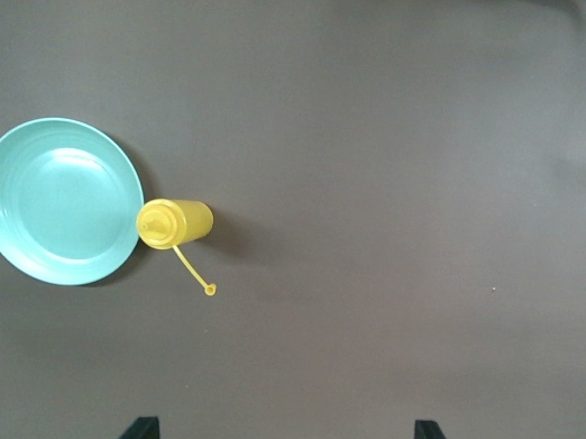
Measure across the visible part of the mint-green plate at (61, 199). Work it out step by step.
Physical span ~ 19.7 cm
Edges: (47, 281), (72, 120)
Span in pixels = sqrt((72 - 47)**2 + (281 - 120)**2) = 163 px
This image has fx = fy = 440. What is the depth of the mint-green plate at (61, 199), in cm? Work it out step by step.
Distance = focal length * physical span / span in pixels = 440 * 19.7 / 163 = 53.2 cm
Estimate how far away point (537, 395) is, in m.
0.59
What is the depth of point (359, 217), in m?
0.55
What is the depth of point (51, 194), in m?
0.54
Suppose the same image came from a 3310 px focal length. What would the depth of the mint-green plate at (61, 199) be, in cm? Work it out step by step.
Distance = focal length * physical span / span in pixels = 3310 * 19.7 / 163 = 400.0 cm
